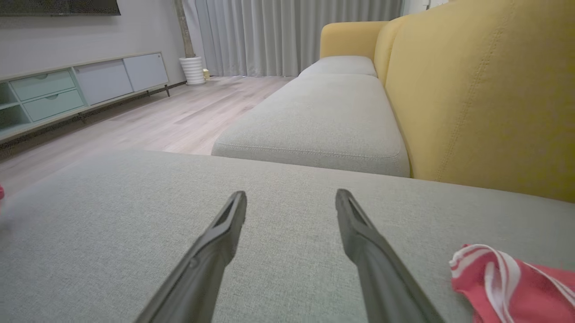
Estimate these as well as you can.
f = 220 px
Does this frame include the cloth? Return a boolean. -> True
